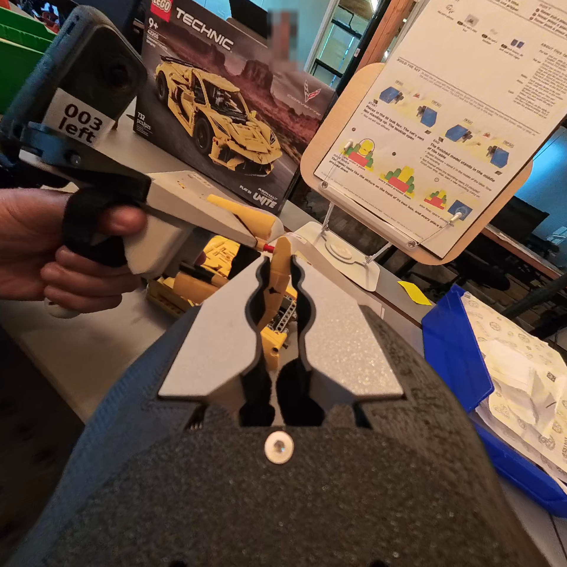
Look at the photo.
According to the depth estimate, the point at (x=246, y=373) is 7 cm from the camera.
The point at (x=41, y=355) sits 19 cm from the camera.
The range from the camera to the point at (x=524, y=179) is 39 cm.
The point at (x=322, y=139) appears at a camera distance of 45 cm.
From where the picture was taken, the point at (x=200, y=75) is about 47 cm away.
